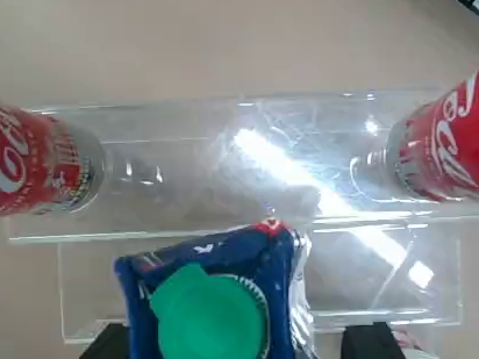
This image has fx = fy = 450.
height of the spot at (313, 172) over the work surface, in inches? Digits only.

5.8

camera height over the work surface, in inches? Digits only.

16.0

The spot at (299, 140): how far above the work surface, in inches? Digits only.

5.8

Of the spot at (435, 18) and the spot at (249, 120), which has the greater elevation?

spot at (249, 120)

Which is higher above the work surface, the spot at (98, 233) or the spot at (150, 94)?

spot at (98, 233)

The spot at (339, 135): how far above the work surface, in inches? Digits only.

5.8

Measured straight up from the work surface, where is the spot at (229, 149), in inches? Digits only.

5.8

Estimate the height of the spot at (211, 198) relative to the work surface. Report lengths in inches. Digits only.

5.8

